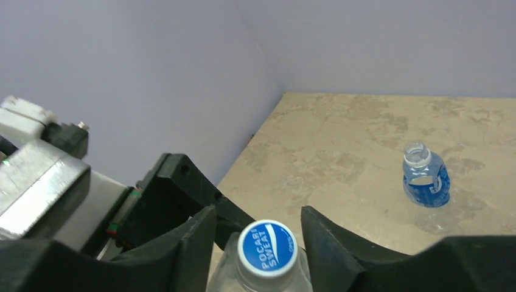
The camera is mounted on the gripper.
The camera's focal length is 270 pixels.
Which side edge of the image is the bottle located at column 425, row 173 not nearer to than the blue cap located at column 268, row 243, right or left? -> left
After a quarter turn clockwise of the image, which of the bottle located at column 425, row 173 or the blue cap located at column 268, row 243 lies closer to the right edge? -> the bottle
A horizontal scan of the image sees the blue cap located at column 268, row 243 before the bottle located at column 425, row 173. At which edge, right or left, does the scan finish? -> right
For the blue cap located at column 268, row 243 and the bottle located at column 425, row 173 to be equally far from the camera by moving only the blue cap located at column 268, row 243, should the blue cap located at column 268, row 243 go away from the camera or toward the camera? -> away from the camera
